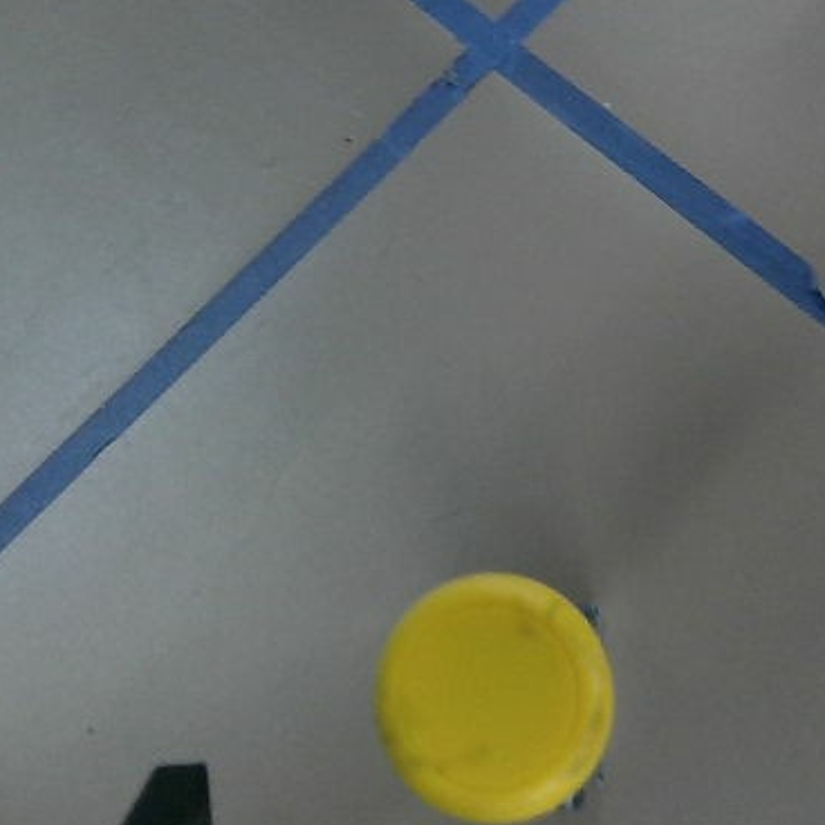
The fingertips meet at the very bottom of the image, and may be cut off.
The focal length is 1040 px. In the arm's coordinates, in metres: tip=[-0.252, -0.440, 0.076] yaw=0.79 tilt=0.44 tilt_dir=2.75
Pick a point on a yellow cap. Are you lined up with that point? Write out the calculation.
Yellow cap: pixel (496, 682)
Going straight down, the gripper lands at: (522, 791)
Gap right in the image ≈ -0.003 m
Gap up in the image ≈ 0.016 m
Image right, in the arm's axes = (cos(yaw), sin(yaw)) = (cos(0.79), sin(0.79)) = (0.704, 0.710)
Image up, in the arm's axes = (-sin(yaw), cos(yaw)) = (-0.710, 0.704)
Move = gap right · image right + gap up · image up = -0.003 · (0.704, 0.710) + 0.016 · (-0.710, 0.704) = (-0.013, 0.009) m
Target = tip + move = (-0.252, -0.440) + (-0.013, 0.009) = (-0.265, -0.431) m
Length of the move = √((-0.013)² + 0.009²) = 0.016 m
Lined up (within 0.02 m)? 0.016 < 0.02, so yes
